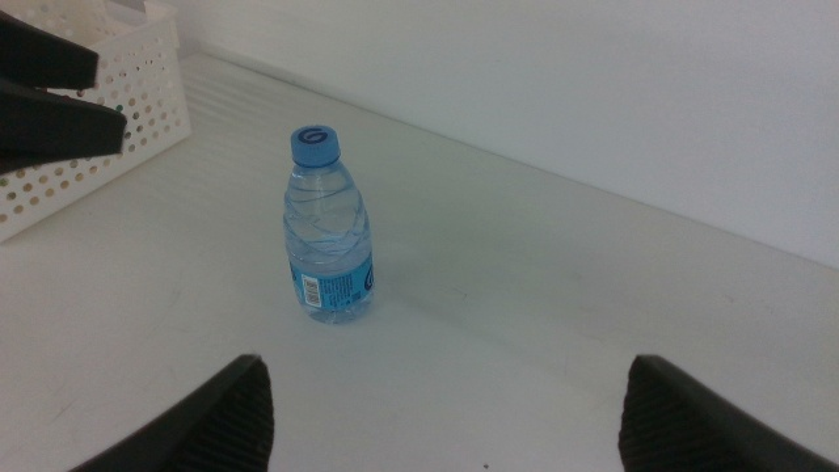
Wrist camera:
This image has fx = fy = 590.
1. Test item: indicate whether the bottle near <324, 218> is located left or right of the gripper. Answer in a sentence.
Aligning the TCP with the bottle near <324, 218> requires a shift to the left.
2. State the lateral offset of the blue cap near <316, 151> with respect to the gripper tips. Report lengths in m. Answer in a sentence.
The arm's lateral step to align the jaws with the blue cap near <316, 151> is 0.076 m to the left.
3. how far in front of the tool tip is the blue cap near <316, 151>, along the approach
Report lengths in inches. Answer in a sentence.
Moving straight along its axis, the tool tip reaches the level of the blue cap near <316, 151> after 11.2 in.
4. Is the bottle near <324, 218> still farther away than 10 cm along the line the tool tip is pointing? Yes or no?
yes
